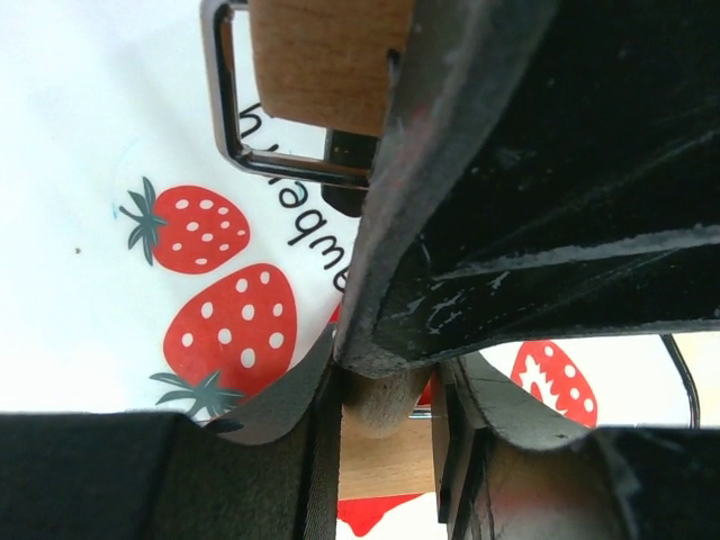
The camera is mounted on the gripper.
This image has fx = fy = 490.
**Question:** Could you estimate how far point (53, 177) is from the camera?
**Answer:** approximately 6.9 inches

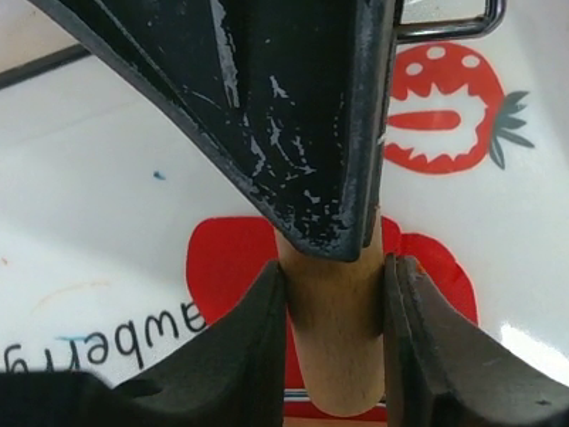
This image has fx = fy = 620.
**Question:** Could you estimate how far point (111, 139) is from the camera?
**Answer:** approximately 9.1 inches

